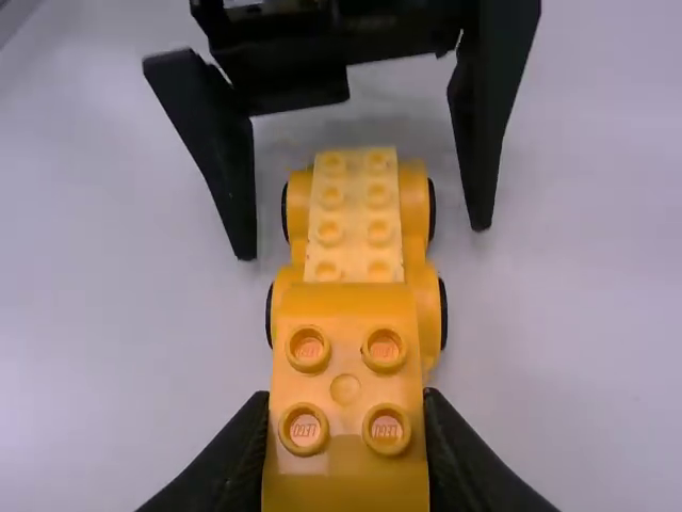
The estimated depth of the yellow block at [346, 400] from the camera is 0.083 meters.
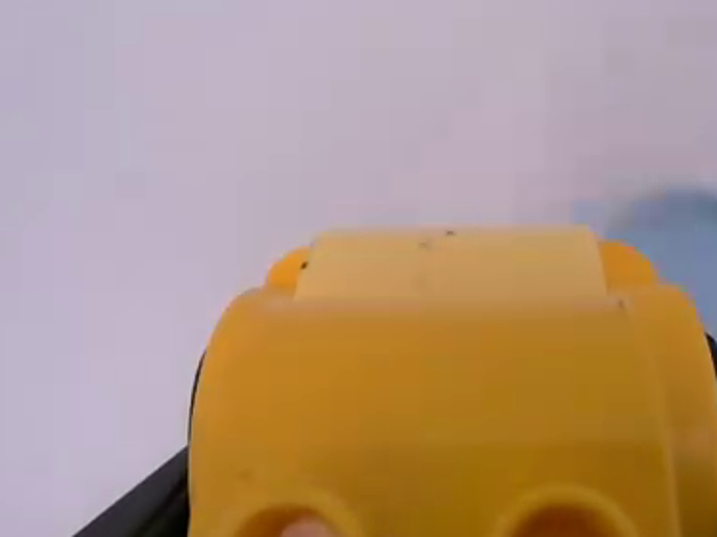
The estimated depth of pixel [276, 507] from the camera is 0.067 meters.
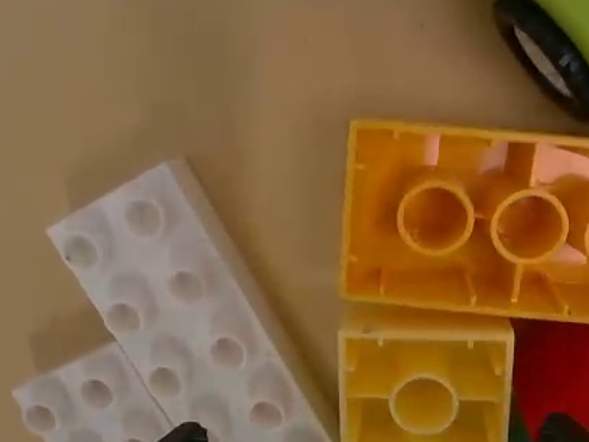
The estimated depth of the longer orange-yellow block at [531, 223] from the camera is 0.096 meters.
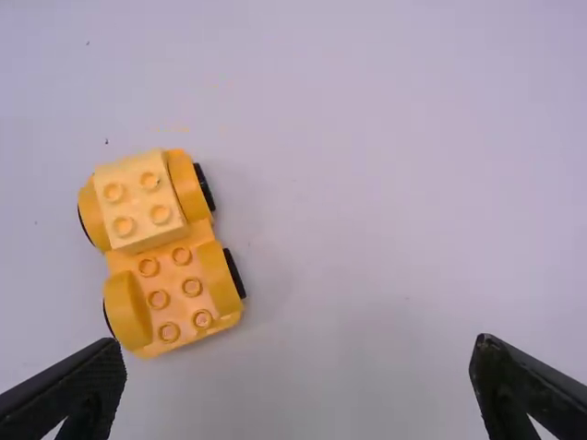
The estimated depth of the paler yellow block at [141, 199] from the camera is 0.158 meters.
